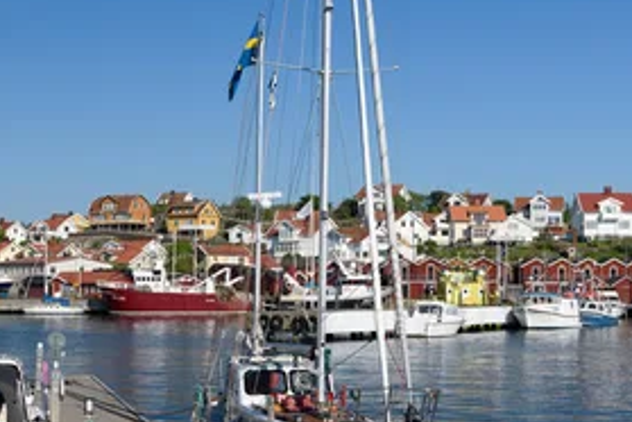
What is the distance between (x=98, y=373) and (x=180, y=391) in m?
9.25

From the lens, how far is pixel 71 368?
53.8 m

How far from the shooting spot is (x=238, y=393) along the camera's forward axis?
73.6 ft

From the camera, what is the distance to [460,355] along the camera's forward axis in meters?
67.0

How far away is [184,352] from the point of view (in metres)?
65.2

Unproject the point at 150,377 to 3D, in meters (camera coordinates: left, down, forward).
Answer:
(7.75, 7.82, 49.44)

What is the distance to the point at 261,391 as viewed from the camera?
2274cm

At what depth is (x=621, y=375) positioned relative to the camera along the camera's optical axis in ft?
173

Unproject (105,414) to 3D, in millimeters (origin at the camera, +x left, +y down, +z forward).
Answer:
(5604, 5402, 27915)

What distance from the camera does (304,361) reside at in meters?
23.6

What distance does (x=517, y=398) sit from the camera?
42.6 meters

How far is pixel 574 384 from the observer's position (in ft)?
159

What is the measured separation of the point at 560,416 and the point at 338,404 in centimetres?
1832

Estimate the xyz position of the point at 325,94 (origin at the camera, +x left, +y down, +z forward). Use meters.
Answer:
(-0.17, -2.42, 22.71)
